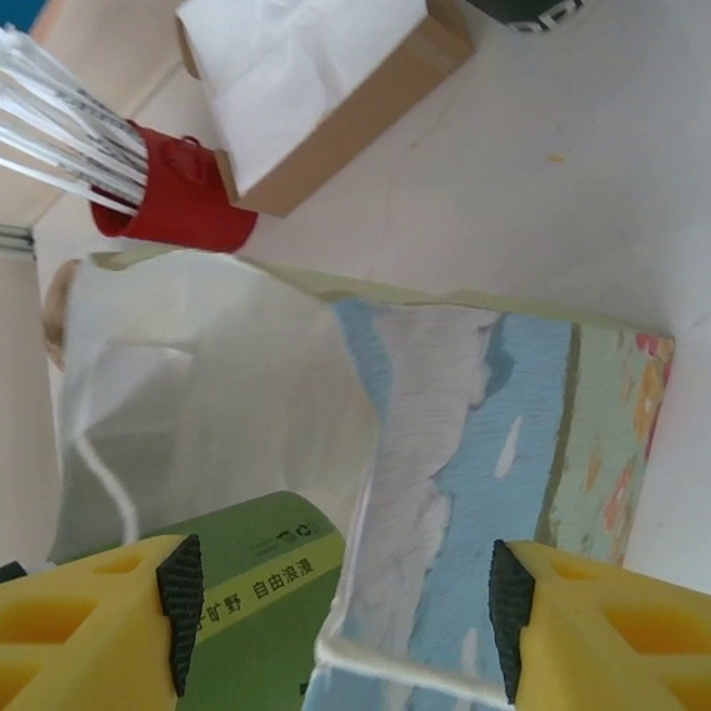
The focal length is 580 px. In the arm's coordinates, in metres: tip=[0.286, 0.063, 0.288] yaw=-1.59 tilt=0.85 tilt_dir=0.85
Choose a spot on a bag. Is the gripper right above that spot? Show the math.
Bag: at (504, 415)
Going straight down, the gripper lands at: (691, 437)
Gap right in the picture: about -0.015 m
Gap up in the picture: about 0.020 m
Picture right, in the arm's axes = (cos(yaw), sin(yaw)) = (cos(-1.59), sin(-1.59)) = (-0.019, -1.000)
Picture up, in the arm's axes = (-sin(yaw), cos(yaw)) = (1.000, -0.019)
Move = gap right * picture right + gap up * picture up = -0.015 * (-0.019, -1.000) + 0.020 * (1.000, -0.019) = (0.020, 0.015) m
New position = tip + move = (0.286, 0.063) + (0.020, 0.015) = (0.306, 0.078) m
Distance to move = sqrt(0.020^2 + 0.015^2) = 0.025 m
Lined up (within 0.02 m)? 0.025 >= 0.02, so no
